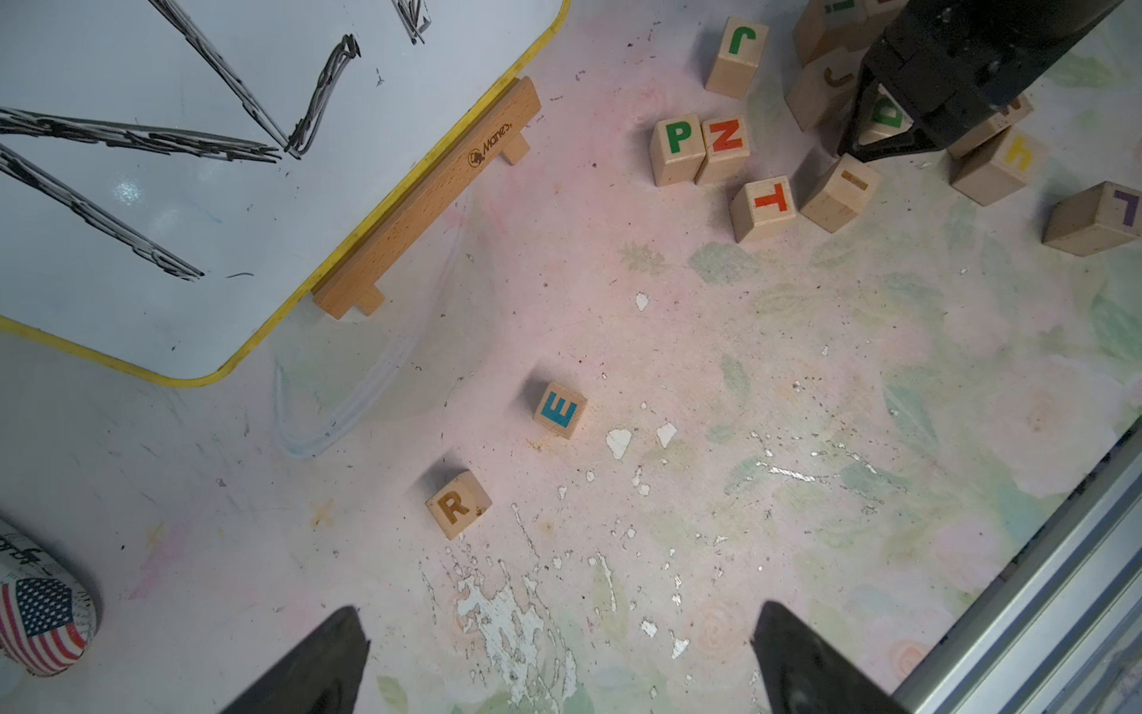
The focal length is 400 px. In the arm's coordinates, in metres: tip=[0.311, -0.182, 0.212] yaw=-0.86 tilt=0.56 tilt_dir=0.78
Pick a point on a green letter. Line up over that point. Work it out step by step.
Green letter: pixel (743, 31)
Where the gripper would land: (570, 480)
Error right in the image ≈ 0.122 m
Error up in the image ≈ 0.290 m
Image right, in the arm's axes = (cos(yaw), sin(yaw)) = (cos(-0.86), sin(-0.86)) = (0.652, -0.758)
Image up, in the arm's axes = (-sin(yaw), cos(yaw)) = (0.758, 0.652)
Move = error right × image right + error up × image up = 0.122 × (0.652, -0.758) + 0.290 × (0.758, 0.652) = (0.299, 0.097) m
New position = tip + move = (0.311, -0.182) + (0.299, 0.097) = (0.610, -0.085) m
Length of the move = √(0.299² + 0.097²) = 0.314 m
Lined up already (within 0.02 m)? 0.314 ≥ 0.02, so no
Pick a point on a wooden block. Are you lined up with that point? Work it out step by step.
Wooden block: pixel (461, 501)
Where the gripper would land: (570, 480)
Error right in the image ≈ -0.072 m
Error up in the image ≈ -0.009 m
Image right, in the arm's axes = (cos(yaw), sin(yaw)) = (cos(-0.86), sin(-0.86)) = (0.652, -0.758)
Image up, in the arm's axes = (-sin(yaw), cos(yaw)) = (0.758, 0.652)
Move = error right × image right + error up × image up = -0.072 × (0.652, -0.758) + (-0.009) × (0.758, 0.652) = (-0.054, 0.049) m
New position = tip + move = (0.311, -0.182) + (-0.054, 0.049) = (0.257, -0.133) m
Length of the move = √((-0.054)² + 0.049²) = 0.073 m
Lined up (within 0.02 m)? 0.073 ≥ 0.02, so no
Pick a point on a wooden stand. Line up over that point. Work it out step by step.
Wooden stand: pixel (342, 288)
Where the gripper would land: (570, 480)
Error right in the image ≈ -0.142 m
Error up in the image ≈ 0.120 m
Image right, in the arm's axes = (cos(yaw), sin(yaw)) = (cos(-0.86), sin(-0.86)) = (0.652, -0.758)
Image up, in the arm's axes = (-sin(yaw), cos(yaw)) = (0.758, 0.652)
Move = error right × image right + error up × image up = -0.142 × (0.652, -0.758) + 0.120 × (0.758, 0.652) = (-0.002, 0.186) m
New position = tip + move = (0.311, -0.182) + (-0.002, 0.186) = (0.309, 0.004) m
Length of the move = √((-0.002)² + 0.186²) = 0.186 m
Lined up already (within 0.02 m)? 0.186 ≥ 0.02, so no
